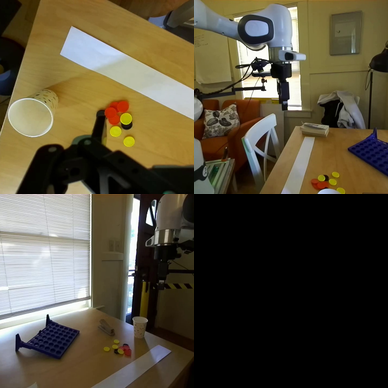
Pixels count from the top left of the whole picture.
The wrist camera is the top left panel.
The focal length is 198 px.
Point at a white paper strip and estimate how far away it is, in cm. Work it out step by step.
Pixel: (137, 78)
Edge pixels: (158, 102), (170, 78)
Apparent span = √((170 − 158)² + (102 − 78)²) = 27 px
True span ≈ 7.2 cm
Depth = focal length × true span / apparent span = 198 × 7.2 / 27 = 52.8 cm
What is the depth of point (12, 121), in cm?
40.6
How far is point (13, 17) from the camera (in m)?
1.14
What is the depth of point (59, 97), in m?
0.51
